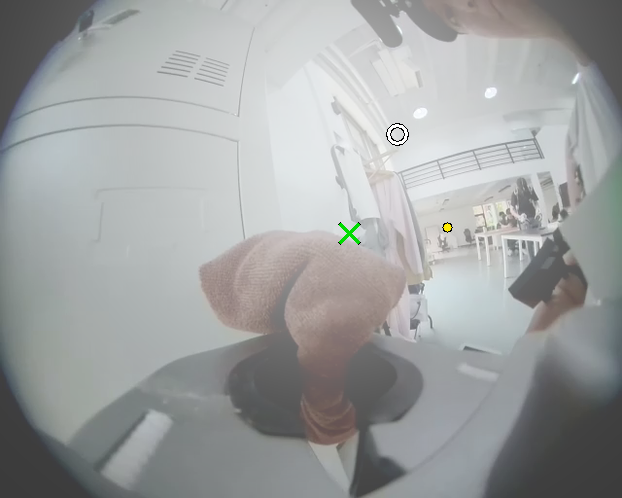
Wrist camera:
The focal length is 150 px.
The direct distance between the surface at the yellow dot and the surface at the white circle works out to 397 cm.
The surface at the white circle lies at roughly 375 cm from the camera.
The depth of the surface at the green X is 55 cm.
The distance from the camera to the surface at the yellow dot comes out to 460 cm.
